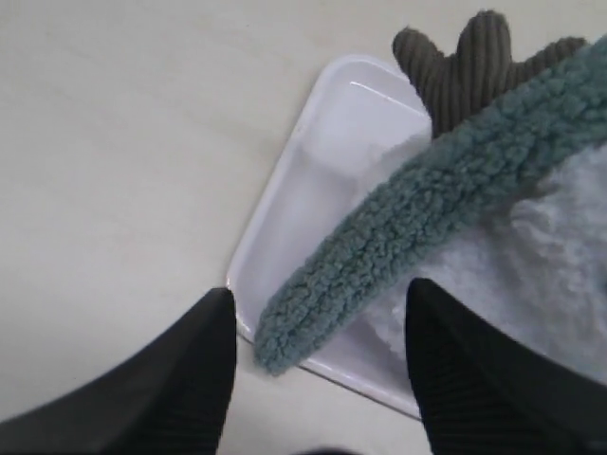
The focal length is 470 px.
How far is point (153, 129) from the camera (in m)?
0.278
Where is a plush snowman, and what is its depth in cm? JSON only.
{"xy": [555, 261], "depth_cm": 15.2}
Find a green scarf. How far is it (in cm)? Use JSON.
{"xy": [427, 218], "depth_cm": 17.0}
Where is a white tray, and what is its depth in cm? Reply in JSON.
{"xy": [318, 181], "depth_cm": 28.9}
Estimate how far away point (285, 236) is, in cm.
27.3
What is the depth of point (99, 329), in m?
0.238
